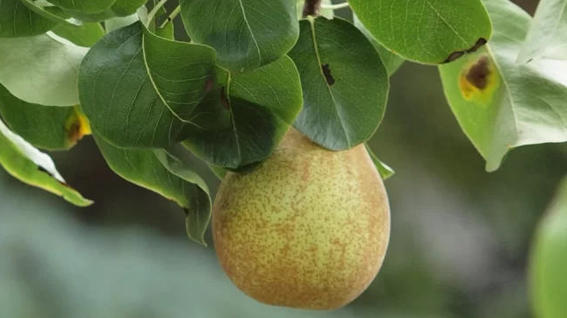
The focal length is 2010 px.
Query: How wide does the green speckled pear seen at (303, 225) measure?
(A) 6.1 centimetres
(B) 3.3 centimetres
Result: (A) 6.1 centimetres
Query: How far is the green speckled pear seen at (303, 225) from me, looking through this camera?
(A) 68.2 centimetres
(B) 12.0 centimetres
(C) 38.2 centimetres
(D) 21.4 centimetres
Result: (A) 68.2 centimetres
